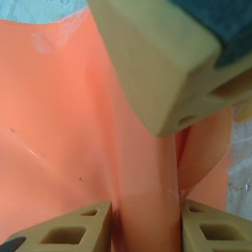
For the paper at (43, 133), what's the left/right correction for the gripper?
Left: 5.1 cm
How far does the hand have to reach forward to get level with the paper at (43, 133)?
3.5 cm
